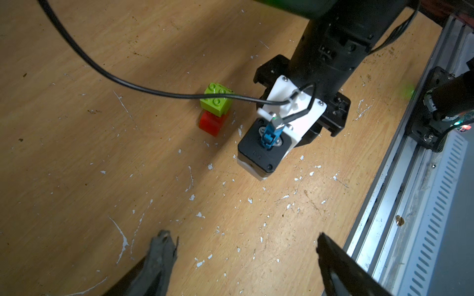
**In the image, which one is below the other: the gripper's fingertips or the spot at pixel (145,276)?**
the spot at pixel (145,276)

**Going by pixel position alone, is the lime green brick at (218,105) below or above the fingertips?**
above

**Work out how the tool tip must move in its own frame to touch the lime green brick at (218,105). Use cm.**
left: 3.3 centimeters, up: 3.7 centimeters, forward: 16.3 centimeters

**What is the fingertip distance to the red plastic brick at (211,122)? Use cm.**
19.3 centimeters

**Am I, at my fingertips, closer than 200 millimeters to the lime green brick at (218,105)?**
yes

